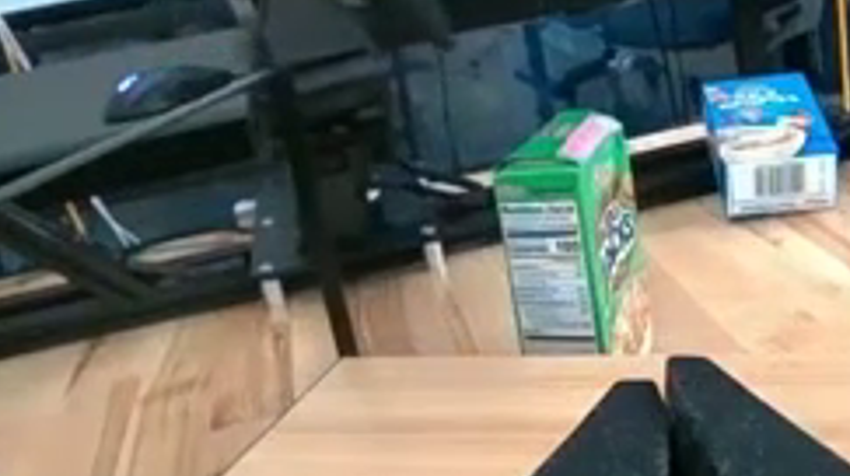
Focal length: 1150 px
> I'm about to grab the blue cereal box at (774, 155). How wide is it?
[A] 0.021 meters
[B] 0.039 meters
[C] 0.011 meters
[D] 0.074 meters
[D] 0.074 meters
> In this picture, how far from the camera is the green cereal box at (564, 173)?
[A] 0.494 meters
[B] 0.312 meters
[A] 0.494 meters
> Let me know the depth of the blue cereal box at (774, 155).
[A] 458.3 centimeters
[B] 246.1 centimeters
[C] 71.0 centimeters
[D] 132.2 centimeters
[C] 71.0 centimeters
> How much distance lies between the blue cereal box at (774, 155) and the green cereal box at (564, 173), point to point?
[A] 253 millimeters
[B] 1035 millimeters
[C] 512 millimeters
[A] 253 millimeters
